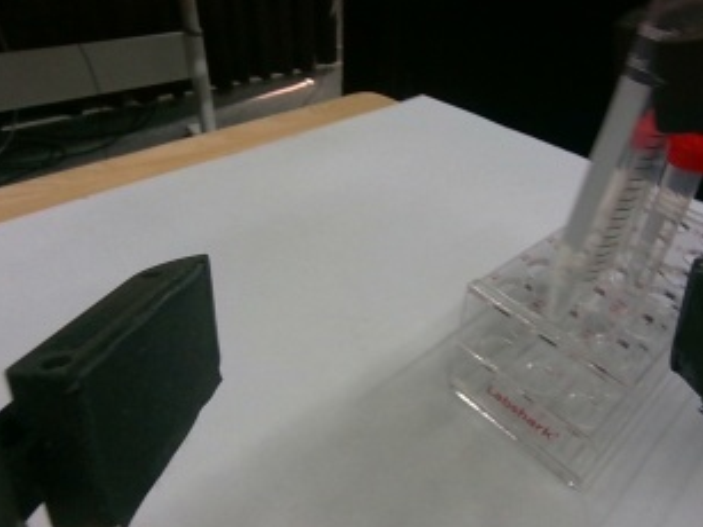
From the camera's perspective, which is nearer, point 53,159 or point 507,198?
point 507,198

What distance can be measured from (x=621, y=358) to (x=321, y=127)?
0.461 meters

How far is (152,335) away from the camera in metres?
0.074

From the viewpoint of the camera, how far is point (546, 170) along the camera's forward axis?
0.469 metres

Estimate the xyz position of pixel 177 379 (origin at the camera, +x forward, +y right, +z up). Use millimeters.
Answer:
(81, -27, -18)

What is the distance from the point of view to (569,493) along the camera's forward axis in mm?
216

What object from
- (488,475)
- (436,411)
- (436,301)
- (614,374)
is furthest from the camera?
(436,301)

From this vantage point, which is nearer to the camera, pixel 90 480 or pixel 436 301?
pixel 90 480

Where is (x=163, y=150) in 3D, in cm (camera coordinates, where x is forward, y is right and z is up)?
(52.4, -18.9, 11.5)

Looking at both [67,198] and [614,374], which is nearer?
[614,374]

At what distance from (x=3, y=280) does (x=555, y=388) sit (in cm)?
33.1

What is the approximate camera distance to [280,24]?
2338mm

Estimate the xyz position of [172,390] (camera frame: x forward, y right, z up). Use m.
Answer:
(0.079, -0.027, -0.020)

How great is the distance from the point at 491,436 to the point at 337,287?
0.448 feet

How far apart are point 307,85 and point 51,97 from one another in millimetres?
1200

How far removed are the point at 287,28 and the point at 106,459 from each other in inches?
101.61

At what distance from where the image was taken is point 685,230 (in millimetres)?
262

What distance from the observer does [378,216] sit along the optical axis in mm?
396

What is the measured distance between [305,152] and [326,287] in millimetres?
201

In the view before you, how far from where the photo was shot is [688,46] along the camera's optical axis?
0.103m

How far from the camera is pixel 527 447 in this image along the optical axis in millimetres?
232

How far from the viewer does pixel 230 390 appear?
0.263 metres

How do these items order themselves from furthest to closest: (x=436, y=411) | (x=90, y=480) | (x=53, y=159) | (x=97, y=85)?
1. (x=53, y=159)
2. (x=97, y=85)
3. (x=436, y=411)
4. (x=90, y=480)
